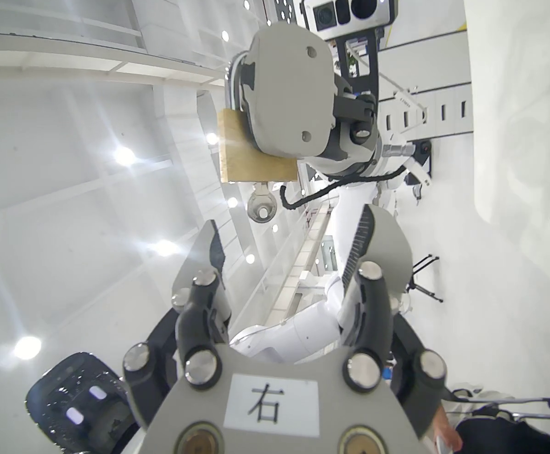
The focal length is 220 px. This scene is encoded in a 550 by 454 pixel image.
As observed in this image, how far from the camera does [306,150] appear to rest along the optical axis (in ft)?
0.404

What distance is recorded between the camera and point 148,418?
66mm

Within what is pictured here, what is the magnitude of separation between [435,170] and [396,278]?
320.1 centimetres

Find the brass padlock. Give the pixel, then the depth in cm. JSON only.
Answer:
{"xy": [249, 157], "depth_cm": 13.8}

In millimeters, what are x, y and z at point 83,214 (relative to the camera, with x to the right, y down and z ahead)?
(-2372, -149, 2644)

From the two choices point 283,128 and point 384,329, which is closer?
point 384,329

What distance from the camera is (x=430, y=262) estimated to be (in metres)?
2.841

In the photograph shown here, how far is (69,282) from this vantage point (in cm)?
242.0

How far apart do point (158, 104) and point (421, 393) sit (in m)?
4.553

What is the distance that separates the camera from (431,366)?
0.247 ft

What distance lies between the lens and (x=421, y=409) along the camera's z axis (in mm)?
69

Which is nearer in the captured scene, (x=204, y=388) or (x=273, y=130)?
(x=204, y=388)

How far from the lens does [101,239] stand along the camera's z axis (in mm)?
2815

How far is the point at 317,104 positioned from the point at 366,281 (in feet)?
0.311

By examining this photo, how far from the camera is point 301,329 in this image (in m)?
0.457

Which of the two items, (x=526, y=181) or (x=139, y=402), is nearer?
(x=139, y=402)

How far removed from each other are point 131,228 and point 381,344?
369.9cm

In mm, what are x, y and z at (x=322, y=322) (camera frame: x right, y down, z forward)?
(102, 192, 445)
